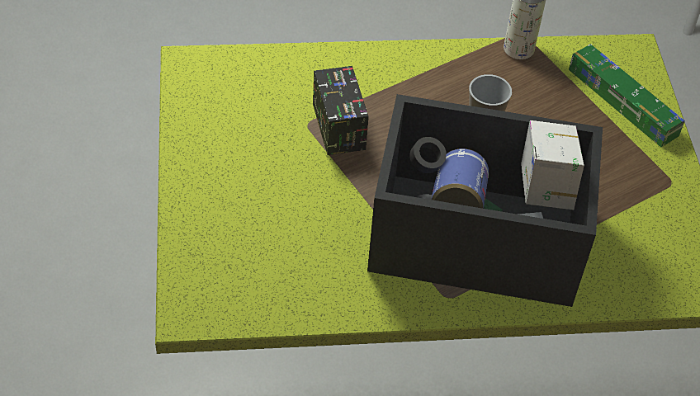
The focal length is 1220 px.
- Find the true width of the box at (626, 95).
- 0.2 ft
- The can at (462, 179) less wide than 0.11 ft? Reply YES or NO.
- NO
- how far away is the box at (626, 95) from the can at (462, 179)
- 1.4 ft
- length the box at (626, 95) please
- 0.7 ft
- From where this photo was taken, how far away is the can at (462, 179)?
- 5.5 ft
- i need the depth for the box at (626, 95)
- 6.5 ft
